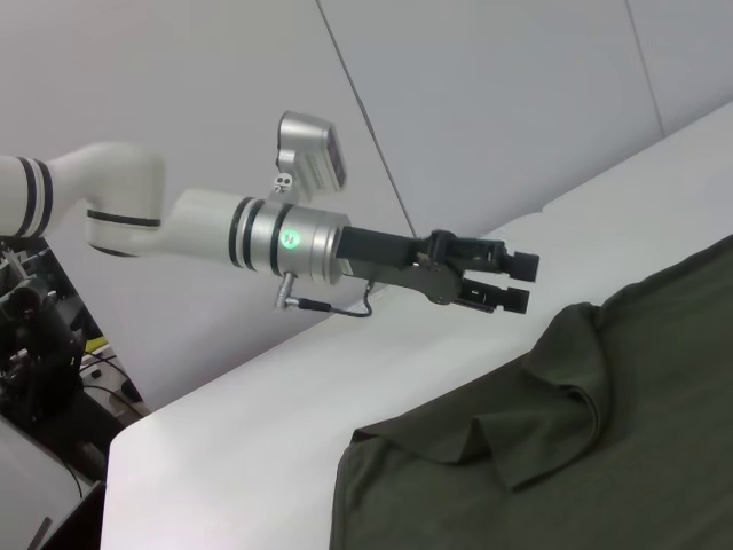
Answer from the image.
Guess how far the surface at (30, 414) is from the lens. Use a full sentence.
In camera coordinates, the surface at (30, 414) has a depth of 1.745 meters.
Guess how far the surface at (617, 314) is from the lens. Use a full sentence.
In camera coordinates, the surface at (617, 314) has a depth of 0.553 meters.
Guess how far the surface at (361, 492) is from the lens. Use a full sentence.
In camera coordinates, the surface at (361, 492) has a depth of 0.483 meters.
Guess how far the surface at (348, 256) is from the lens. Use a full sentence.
In camera coordinates, the surface at (348, 256) has a depth of 0.464 meters.
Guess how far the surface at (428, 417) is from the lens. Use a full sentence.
In camera coordinates, the surface at (428, 417) has a depth of 0.530 meters.
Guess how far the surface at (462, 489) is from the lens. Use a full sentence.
In camera coordinates, the surface at (462, 489) has a depth of 0.443 meters.
